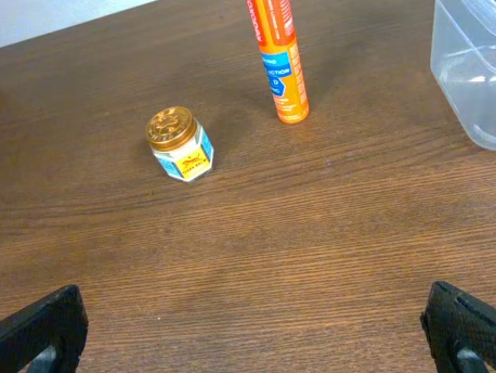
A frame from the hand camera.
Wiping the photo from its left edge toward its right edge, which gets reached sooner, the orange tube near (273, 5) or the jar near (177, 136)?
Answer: the jar
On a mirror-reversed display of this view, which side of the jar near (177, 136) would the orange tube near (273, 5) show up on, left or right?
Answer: left
